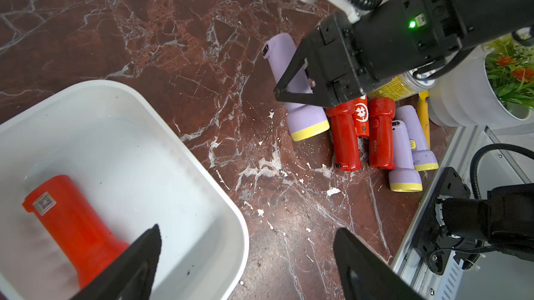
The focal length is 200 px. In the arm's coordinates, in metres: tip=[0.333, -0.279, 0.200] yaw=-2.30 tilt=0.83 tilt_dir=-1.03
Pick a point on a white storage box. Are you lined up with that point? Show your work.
White storage box: at (94, 135)
Spot straight below the gripper: (203, 210)
Error right in the picture ≈ -0.136 m
Error up in the picture ≈ 0.085 m
Picture right, in the arm's axes = (cos(yaw), sin(yaw)) = (cos(-2.30), sin(-2.30)) = (-0.666, -0.746)
Picture up, in the arm's axes = (-sin(yaw), cos(yaw)) = (0.746, -0.666)
Move = error right × picture right + error up × picture up = -0.136 × (-0.666, -0.746) + 0.085 × (0.746, -0.666) = (0.154, 0.045) m
Target = tip + move = (0.333, -0.279) + (0.154, 0.045) = (0.487, -0.234) m
Distance to move = √(0.154² + 0.045²) = 0.160 m
Lined up (within 0.02 m)? 0.160 ≥ 0.02, so no
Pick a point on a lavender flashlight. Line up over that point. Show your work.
Lavender flashlight: at (404, 175)
Spot straight below the gripper: (203, 210)
Error right in the picture ≈ 0.334 m
Error up in the picture ≈ 0.045 m
Picture right, in the arm's axes = (cos(yaw), sin(yaw)) = (cos(-2.30), sin(-2.30)) = (-0.666, -0.746)
Picture up, in the arm's axes = (-sin(yaw), cos(yaw)) = (0.746, -0.666)
Move = error right × picture right + error up × picture up = 0.334 × (-0.666, -0.746) + 0.045 × (0.746, -0.666) = (-0.189, -0.279) m
Target = tip + move = (0.333, -0.279) + (-0.189, -0.279) = (0.144, -0.558) m
Distance to move = √((-0.189)² + (-0.279)²) = 0.337 m
Lined up before the move (within 0.02 m)? 0.337 ≥ 0.02, so no
